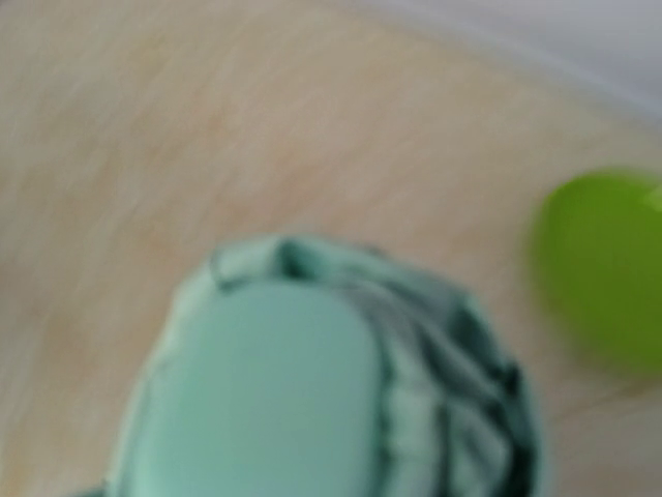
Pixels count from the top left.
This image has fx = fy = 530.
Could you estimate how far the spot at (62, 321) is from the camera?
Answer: About 33 centimetres
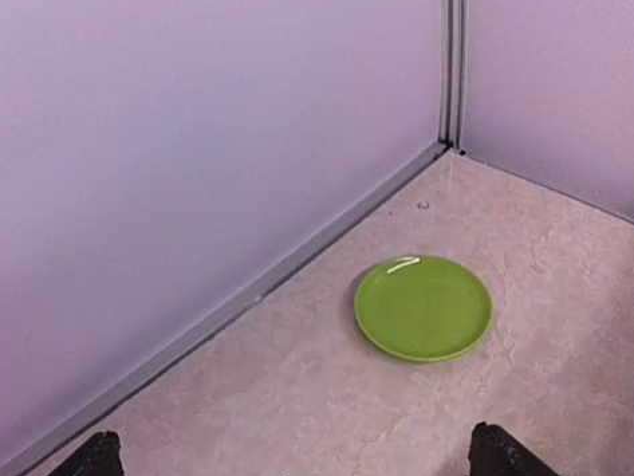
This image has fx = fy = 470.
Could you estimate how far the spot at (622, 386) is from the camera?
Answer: About 41 centimetres
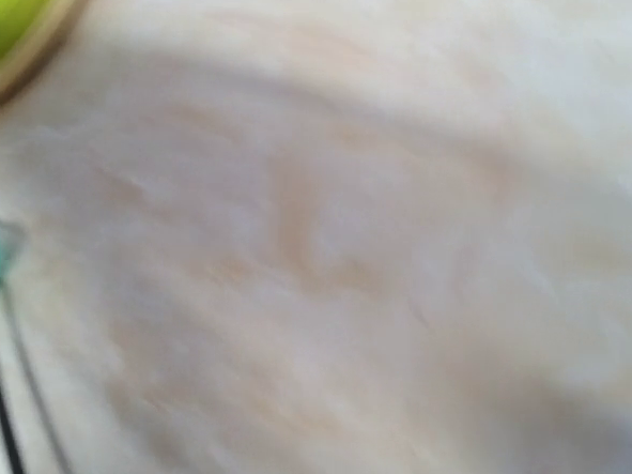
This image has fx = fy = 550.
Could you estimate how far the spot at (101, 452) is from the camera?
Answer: About 21 centimetres
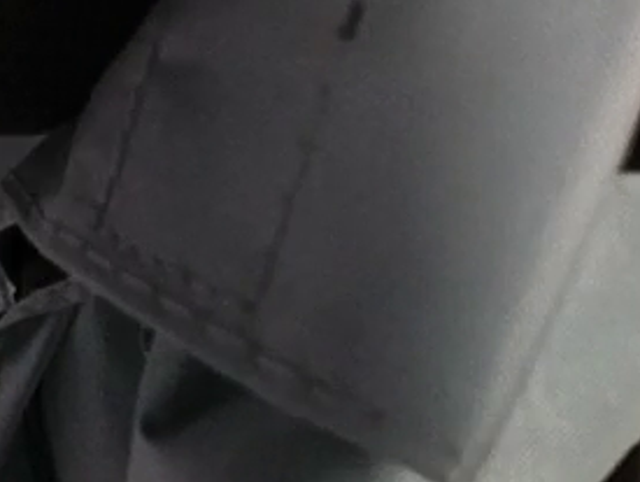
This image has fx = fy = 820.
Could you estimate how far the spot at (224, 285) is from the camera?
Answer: About 5 centimetres
